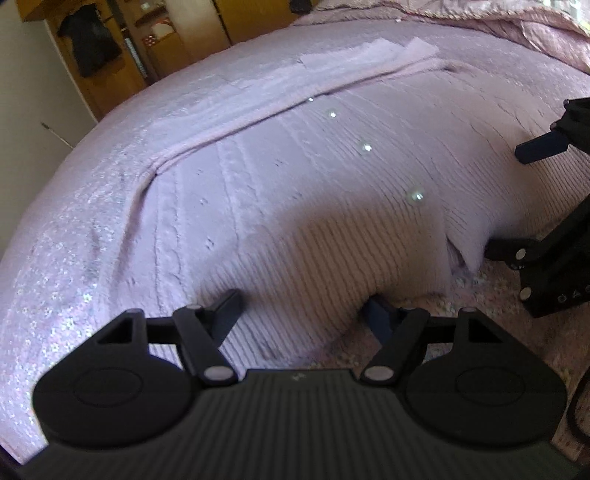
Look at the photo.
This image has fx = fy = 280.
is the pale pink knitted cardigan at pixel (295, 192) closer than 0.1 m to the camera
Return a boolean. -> False
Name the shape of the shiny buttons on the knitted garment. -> Round
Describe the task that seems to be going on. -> Robot grippers seem to be folding or arranging a knitted garment on a bed.
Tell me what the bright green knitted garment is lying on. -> It's pale pink, and it's on a bed.
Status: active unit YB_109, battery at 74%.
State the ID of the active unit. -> YB_109
